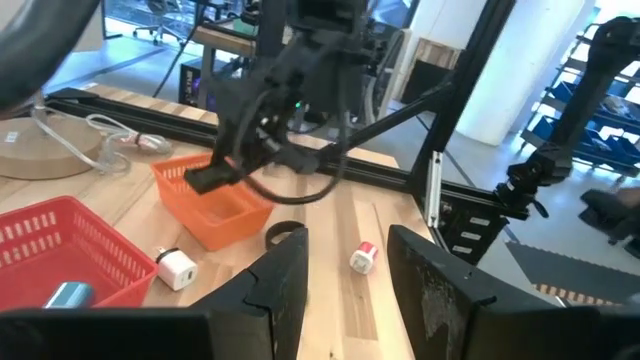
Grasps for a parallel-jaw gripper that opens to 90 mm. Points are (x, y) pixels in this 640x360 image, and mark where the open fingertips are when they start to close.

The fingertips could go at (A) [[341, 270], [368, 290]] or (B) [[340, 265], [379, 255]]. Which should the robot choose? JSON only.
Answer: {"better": "B", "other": "misses"}

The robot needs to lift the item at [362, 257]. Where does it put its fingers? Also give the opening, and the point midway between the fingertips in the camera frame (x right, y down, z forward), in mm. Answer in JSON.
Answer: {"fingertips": [[347, 253], [378, 270]], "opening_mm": 50, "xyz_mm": [57, 112, 459]}

